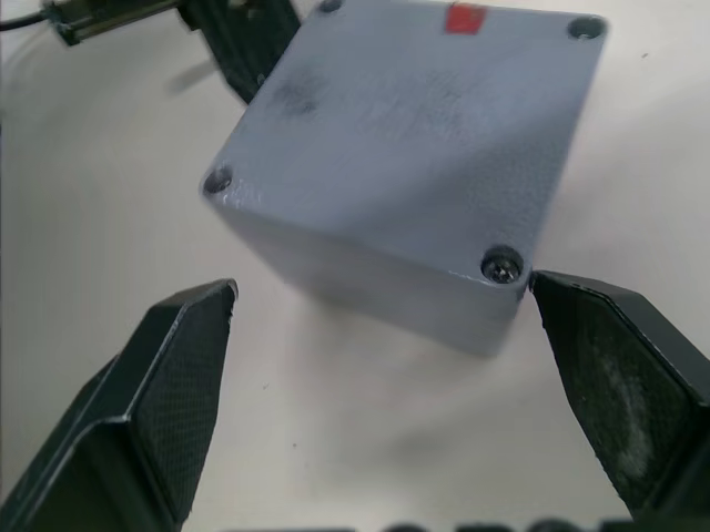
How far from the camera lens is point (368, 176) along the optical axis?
3.82 inches

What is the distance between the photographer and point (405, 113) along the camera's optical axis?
0.10 metres

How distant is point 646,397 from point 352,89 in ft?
0.29

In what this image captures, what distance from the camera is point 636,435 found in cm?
6.6

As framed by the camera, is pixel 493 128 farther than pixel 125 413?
Yes

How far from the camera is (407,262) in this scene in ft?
0.29

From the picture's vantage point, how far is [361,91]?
0.11 m

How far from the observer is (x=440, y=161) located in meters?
0.10

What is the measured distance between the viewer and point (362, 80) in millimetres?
108

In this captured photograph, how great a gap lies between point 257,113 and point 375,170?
0.04 m

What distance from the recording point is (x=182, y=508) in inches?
2.75

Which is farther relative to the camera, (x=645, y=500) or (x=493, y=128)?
(x=493, y=128)

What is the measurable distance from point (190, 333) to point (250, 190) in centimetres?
3.9

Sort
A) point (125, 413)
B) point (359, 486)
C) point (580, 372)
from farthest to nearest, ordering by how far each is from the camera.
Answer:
point (359, 486), point (580, 372), point (125, 413)

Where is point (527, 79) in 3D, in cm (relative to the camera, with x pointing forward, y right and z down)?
(9.9, 3.9, -4.2)

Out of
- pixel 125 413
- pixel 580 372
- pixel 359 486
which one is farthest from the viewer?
pixel 359 486

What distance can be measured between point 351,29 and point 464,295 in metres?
0.08

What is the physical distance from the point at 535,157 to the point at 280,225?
57 mm

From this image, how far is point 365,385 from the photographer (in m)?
0.14

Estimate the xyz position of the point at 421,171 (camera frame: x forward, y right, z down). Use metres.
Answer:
(0.095, 0.014, -0.020)

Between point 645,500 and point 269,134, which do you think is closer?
point 645,500

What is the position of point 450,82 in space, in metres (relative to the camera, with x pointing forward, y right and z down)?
(0.103, 0.023, -0.043)
